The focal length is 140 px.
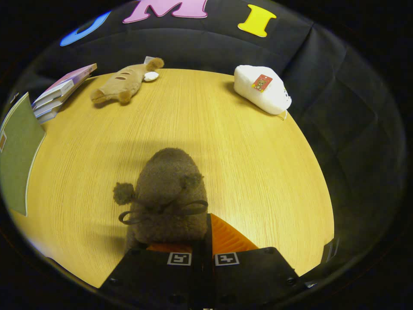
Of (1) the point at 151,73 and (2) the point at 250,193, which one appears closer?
(2) the point at 250,193

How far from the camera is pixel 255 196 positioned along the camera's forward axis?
21.4 centimetres

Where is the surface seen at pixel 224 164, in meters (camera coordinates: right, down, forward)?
(0.030, 0.020, 0.238)

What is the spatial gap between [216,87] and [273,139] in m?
0.256

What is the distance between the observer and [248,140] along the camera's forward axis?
0.282 metres

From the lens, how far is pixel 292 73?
1.870 feet

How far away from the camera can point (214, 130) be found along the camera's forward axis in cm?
28.2

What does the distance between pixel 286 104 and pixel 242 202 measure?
0.301 meters

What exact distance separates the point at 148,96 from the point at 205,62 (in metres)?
0.395

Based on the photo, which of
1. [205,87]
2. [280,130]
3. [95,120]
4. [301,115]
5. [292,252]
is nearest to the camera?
[292,252]

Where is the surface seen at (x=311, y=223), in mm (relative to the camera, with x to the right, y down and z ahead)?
(217, 157, 194)

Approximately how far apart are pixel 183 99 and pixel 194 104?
3.5 centimetres

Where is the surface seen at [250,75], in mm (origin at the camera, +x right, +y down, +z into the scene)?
(113, -235, 296)

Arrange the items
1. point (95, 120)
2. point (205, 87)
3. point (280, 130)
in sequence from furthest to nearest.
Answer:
point (205, 87) → point (280, 130) → point (95, 120)

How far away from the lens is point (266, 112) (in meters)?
0.357

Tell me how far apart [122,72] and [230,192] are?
0.420 metres

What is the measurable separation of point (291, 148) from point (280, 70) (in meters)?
0.639

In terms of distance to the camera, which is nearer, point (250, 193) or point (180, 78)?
point (250, 193)

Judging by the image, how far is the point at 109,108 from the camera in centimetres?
26.9

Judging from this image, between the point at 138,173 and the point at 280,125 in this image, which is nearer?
the point at 138,173

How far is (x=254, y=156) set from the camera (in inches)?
10.30

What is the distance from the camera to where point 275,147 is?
288mm

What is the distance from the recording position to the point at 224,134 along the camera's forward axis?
0.919ft
